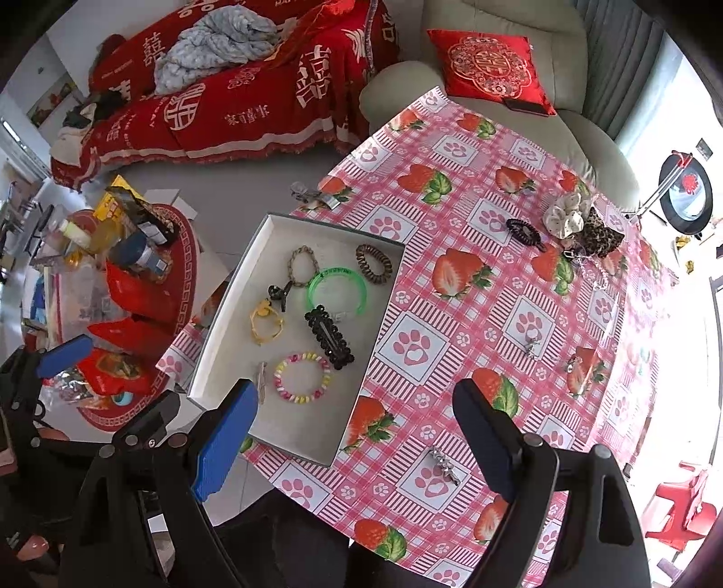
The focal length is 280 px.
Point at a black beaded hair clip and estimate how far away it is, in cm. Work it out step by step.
Pixel: (327, 334)
Endpoints: (312, 309), (346, 365)
Size in the image = √((346 - 312)² + (365 - 309)²) = 66 px
True size ≈ 8.4 cm
Depth = focal length · true size / size in the image = 280 · 8.4 / 66 = 35.6 cm
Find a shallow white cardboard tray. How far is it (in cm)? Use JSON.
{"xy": [310, 431], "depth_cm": 33.0}
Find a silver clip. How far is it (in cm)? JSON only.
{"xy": [448, 470], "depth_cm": 30.2}
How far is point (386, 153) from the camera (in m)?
0.476
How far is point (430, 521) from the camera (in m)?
0.281
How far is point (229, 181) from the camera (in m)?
1.237
